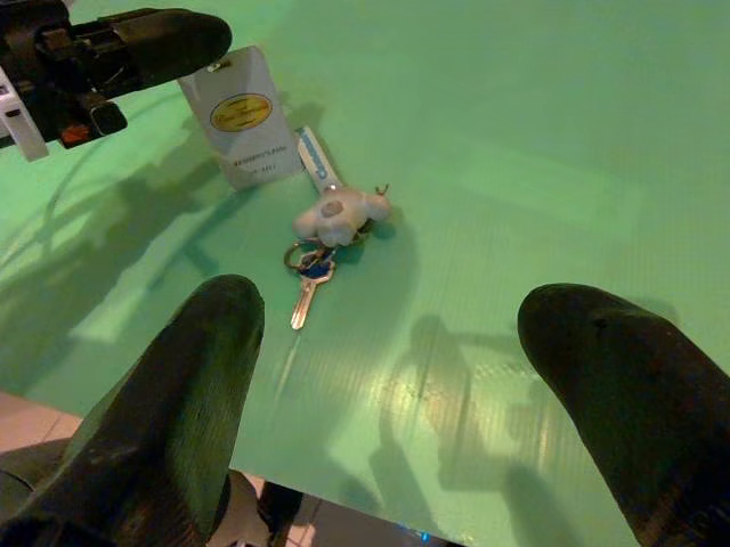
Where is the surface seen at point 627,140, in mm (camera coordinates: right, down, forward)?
(150, -75, 260)

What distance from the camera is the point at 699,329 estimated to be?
0.666ft

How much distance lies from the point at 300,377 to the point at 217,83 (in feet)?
0.55

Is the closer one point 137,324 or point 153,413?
point 153,413

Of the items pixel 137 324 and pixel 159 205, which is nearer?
pixel 137 324

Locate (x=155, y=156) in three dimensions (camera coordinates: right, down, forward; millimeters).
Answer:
(-152, -83, 332)

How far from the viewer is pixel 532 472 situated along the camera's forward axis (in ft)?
0.62

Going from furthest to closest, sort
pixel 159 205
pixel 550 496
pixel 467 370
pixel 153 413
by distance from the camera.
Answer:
pixel 159 205
pixel 467 370
pixel 550 496
pixel 153 413

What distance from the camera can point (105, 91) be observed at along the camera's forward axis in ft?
0.67

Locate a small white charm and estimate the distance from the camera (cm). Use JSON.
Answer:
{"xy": [339, 210], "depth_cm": 25.1}

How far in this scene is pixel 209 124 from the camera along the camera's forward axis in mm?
268

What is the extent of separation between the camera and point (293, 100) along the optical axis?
33.2 cm

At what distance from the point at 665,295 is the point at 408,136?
0.557 feet

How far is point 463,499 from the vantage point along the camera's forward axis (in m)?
0.19

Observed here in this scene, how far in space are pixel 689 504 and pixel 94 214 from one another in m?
0.35

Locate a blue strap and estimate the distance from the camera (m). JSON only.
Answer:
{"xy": [310, 156], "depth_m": 0.292}

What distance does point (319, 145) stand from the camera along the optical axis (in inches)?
11.72

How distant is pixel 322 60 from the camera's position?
0.35 meters

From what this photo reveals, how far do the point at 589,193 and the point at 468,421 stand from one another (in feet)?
0.46
